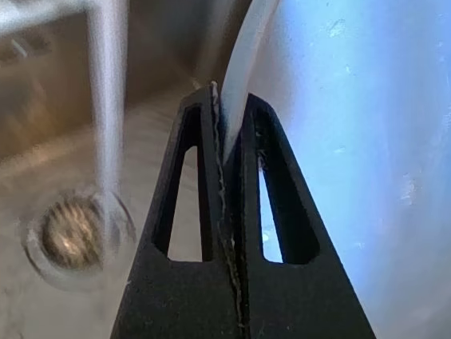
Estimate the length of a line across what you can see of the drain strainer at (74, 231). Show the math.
Physical size ≈ 10.2 cm
Edge pixels: (51, 202), (108, 272)
Size in pixels = sqrt((108 - 51)^2 + (272 - 202)^2) = 90 px
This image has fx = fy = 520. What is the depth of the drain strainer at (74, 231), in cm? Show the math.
Depth = focal length * physical size / size in pixels = 520 * 10.2 / 90 = 58.9 cm
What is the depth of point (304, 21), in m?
0.149
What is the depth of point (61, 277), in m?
0.536
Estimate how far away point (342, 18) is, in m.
0.156
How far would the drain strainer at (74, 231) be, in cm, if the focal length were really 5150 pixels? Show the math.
Depth = focal length * physical size / size in pixels = 5150 * 10.2 / 90 = 583.7 cm
